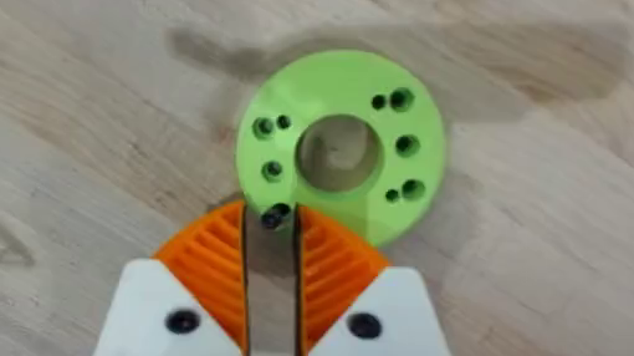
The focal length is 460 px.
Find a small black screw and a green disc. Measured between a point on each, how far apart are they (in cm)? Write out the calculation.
Small black screw: pixel (182, 321), depth ~ 14.5 cm
Green disc: pixel (339, 81), depth ~ 18.6 cm
Gap in the image plane ~ 10.5 cm
Depth gap = 18.6 - 14.5 = 4.1 cm
Total distance = sqrt(gap in the image plane**2 + depth gap**2) = sqrt(10.5**2 + 4.1**2) = 11.3 cm
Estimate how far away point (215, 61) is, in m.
0.209
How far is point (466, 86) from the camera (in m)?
0.202
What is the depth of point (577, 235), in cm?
21.2
